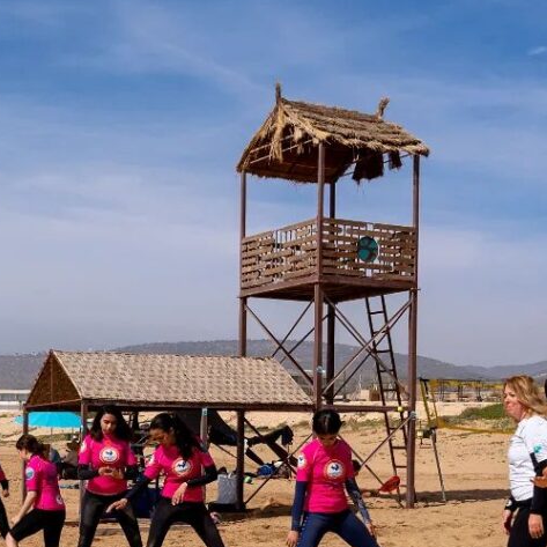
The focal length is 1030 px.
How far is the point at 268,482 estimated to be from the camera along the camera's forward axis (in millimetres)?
25726

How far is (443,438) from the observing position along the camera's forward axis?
36.9m

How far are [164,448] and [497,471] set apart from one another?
21150 millimetres

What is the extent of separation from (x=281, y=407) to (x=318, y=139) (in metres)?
4.75

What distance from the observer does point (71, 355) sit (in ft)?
56.1

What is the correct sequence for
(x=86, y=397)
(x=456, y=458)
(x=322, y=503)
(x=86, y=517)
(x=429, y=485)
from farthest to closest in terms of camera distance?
1. (x=456, y=458)
2. (x=429, y=485)
3. (x=86, y=397)
4. (x=86, y=517)
5. (x=322, y=503)

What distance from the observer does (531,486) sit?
731cm

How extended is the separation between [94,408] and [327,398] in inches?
204

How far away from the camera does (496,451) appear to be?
106 feet

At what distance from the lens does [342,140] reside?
61.9 ft

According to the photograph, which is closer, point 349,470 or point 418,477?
point 349,470

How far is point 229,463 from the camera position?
33889 mm

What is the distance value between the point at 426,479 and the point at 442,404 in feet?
83.1

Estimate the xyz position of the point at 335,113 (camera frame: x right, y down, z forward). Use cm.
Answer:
(116, -299, 2021)

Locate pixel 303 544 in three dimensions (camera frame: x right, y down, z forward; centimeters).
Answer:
(24, 207, 774)

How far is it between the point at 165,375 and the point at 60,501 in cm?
704

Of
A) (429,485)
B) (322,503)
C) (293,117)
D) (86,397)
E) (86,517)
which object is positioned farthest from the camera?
(429,485)

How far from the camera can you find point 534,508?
22.0 feet

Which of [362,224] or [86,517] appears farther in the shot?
[362,224]

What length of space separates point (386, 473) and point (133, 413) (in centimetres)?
1203

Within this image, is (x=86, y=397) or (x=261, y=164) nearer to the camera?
(x=86, y=397)

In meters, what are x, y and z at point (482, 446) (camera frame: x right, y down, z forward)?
(6.78, 5.65, 33.54)

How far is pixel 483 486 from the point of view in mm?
24124
